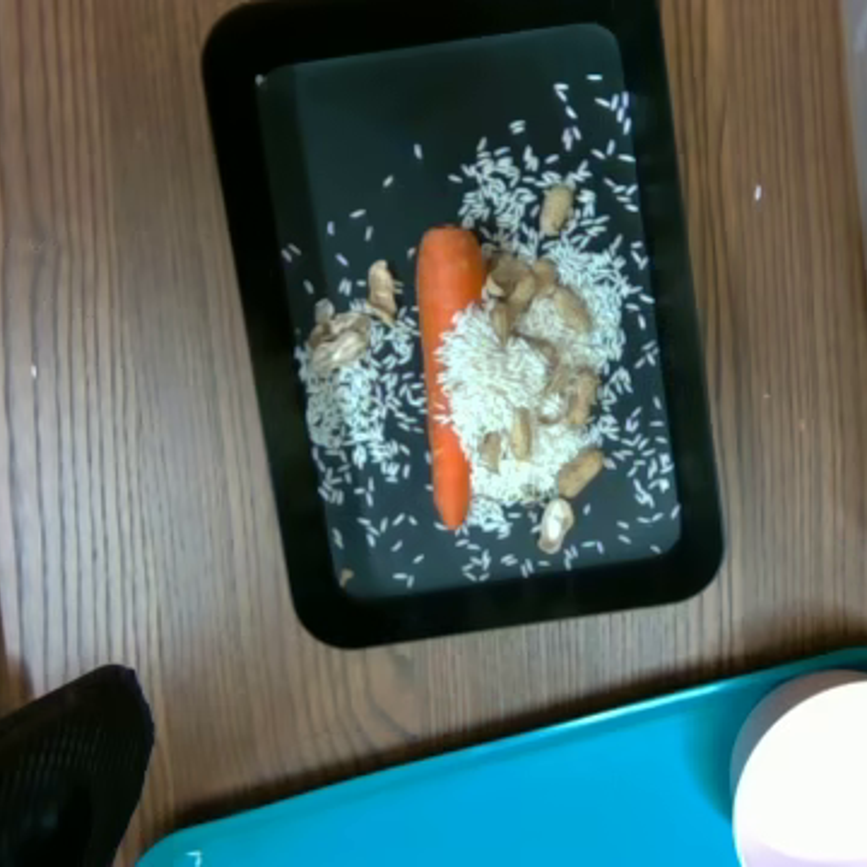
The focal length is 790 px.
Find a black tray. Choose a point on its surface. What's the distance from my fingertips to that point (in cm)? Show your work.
Where the fingertips would meet: at (515, 712), depth ≈ 9.5 cm
Black tray: at (309, 121), depth ≈ 35.0 cm
Forward = object depth − fingertip depth = 35.0 − 9.5 = 25.5 cm
Right of the fingertips ≈ -9.5 cm
Down from the fingertips ≈ -17.5 cm
Distance = √(forward² + right² + down²) = √(25.5² + (-9.5)² + (-17.5)²) = 32.4 cm
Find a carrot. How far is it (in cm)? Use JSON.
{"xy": [453, 275], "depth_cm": 33.0}
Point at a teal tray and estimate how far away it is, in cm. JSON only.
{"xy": [598, 791], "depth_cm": 38.1}
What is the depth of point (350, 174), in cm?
35.2
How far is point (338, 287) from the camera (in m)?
0.358
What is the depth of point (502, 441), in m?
0.347
